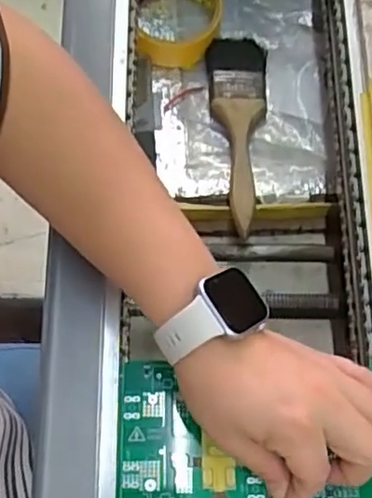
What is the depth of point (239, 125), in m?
0.508
